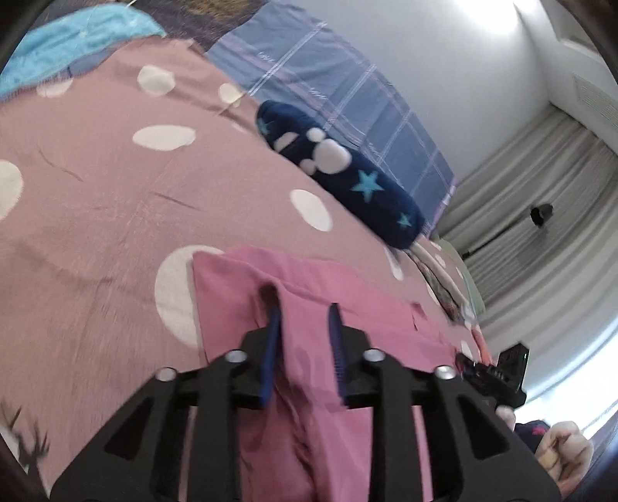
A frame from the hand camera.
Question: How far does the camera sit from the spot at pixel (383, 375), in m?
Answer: 0.066 meters

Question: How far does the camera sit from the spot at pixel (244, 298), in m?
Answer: 0.137 meters

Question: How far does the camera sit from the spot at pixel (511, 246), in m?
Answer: 1.076 meters

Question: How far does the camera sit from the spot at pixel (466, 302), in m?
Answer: 0.472 meters

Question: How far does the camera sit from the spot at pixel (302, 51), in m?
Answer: 0.683 meters

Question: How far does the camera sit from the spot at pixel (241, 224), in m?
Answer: 0.189 meters

